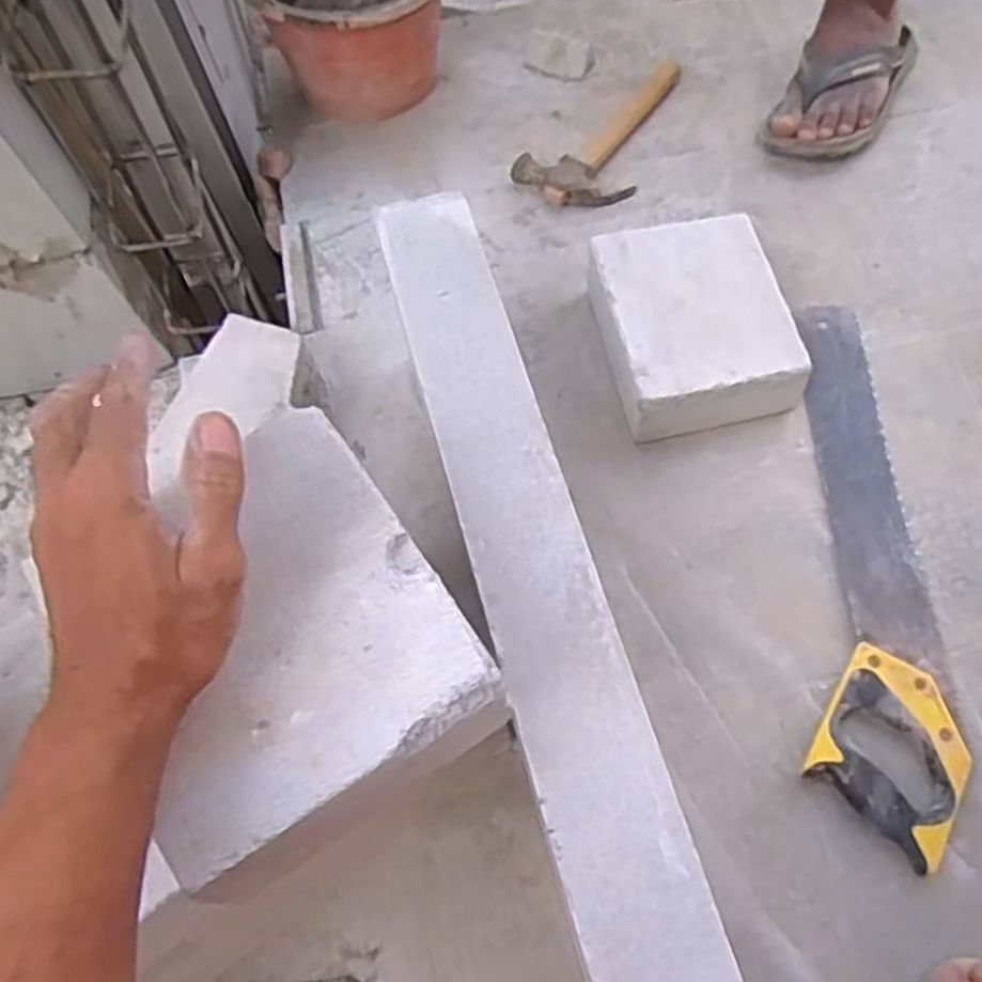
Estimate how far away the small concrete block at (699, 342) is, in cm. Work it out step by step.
Endpoints: (672, 223), (724, 427)
Real size ~ 19.9 cm
Size in pixels = sqrt((724 - 672)**2 + (427 - 223)**2) = 211 px
Focal length ~ 860 px
Distance from the camera = focal length * real size / size in pixels = 860 * 19.9 / 211 = 81.1 cm
